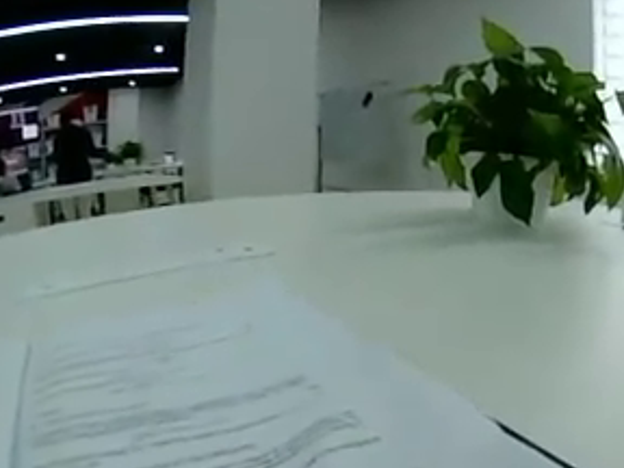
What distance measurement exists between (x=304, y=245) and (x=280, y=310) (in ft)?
0.822

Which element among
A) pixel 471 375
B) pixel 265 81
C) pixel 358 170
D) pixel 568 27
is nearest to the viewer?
pixel 471 375

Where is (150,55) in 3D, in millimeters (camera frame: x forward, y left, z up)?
(6418, 2491, 2871)

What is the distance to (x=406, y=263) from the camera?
476 mm

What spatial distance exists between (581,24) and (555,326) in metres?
2.521

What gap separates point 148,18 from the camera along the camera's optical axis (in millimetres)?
4573

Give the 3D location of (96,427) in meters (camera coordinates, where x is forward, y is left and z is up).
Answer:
(0.167, 0.095, -0.077)

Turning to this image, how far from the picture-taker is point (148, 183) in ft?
7.778

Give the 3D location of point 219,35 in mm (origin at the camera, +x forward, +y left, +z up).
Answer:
(2617, 580, 1252)

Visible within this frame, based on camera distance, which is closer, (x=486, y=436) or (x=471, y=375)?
(x=486, y=436)

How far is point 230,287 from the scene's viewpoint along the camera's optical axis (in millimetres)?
393

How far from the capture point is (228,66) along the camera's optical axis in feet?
8.801

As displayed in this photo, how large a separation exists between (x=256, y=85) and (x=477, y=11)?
1.512 m

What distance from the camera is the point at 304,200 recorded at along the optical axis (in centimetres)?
104.7

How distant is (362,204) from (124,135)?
21.569ft

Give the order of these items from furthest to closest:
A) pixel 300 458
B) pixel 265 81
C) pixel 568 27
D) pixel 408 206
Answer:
1. pixel 265 81
2. pixel 568 27
3. pixel 408 206
4. pixel 300 458

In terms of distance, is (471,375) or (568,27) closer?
(471,375)

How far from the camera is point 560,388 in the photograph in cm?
20.9

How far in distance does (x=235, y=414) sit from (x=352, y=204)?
81.0cm

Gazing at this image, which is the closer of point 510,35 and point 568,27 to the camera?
point 510,35

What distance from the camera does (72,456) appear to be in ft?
0.481

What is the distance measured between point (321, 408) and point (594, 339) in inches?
8.58

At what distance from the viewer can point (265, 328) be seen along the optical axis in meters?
0.276
